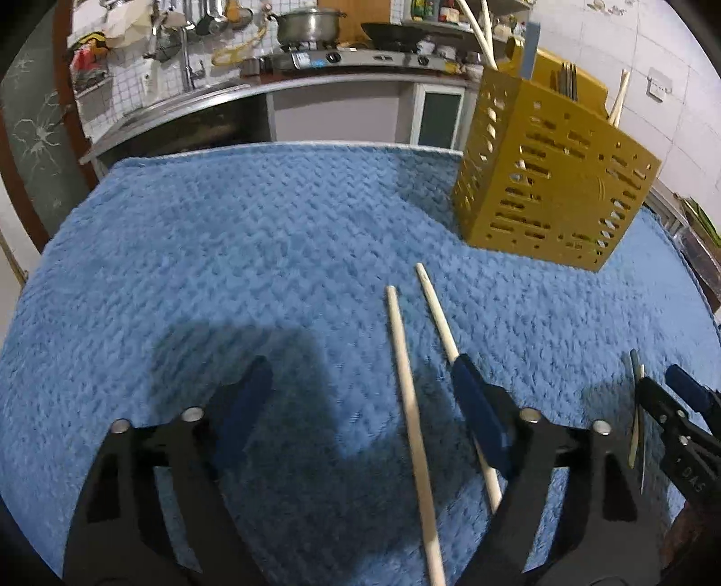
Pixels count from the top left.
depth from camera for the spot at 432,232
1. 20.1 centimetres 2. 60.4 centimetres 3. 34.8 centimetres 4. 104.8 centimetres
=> 1
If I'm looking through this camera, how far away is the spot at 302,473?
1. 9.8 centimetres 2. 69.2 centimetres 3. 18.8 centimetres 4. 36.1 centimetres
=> 1
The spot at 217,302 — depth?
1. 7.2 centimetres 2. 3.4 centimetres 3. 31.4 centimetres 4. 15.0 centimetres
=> 4
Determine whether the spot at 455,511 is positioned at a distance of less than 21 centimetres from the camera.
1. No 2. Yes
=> 2
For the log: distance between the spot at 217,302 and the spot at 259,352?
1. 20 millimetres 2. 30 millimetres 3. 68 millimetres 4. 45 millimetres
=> 4
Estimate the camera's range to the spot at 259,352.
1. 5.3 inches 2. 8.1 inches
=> 1
